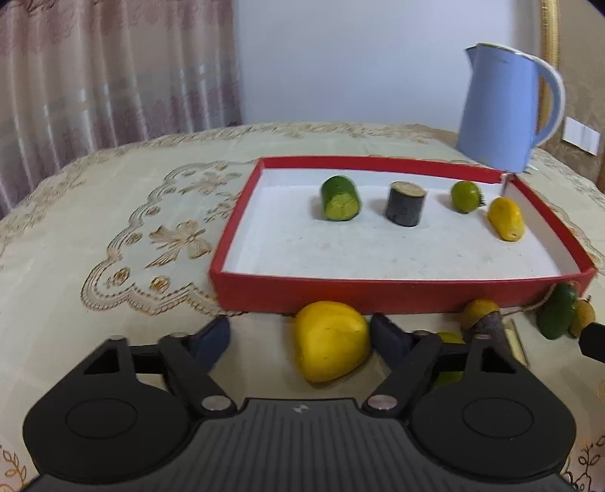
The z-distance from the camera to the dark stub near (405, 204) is 0.229 meters.
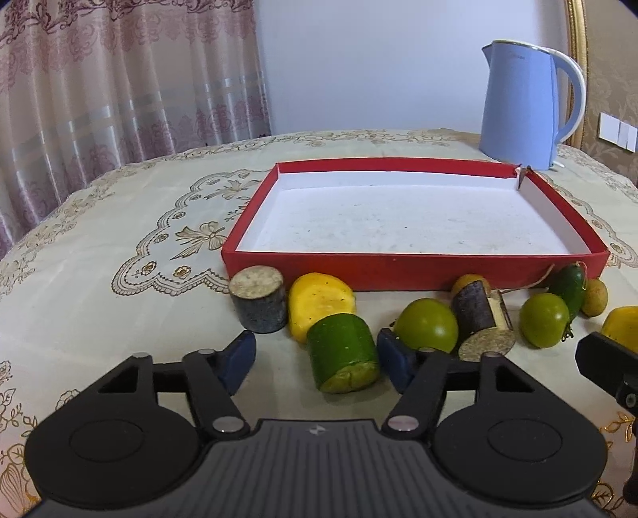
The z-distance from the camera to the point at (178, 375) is 0.084 meters.
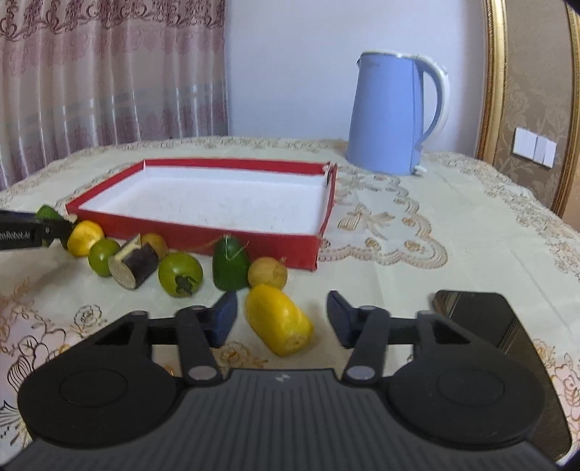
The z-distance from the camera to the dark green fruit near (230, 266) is 0.197 meters.
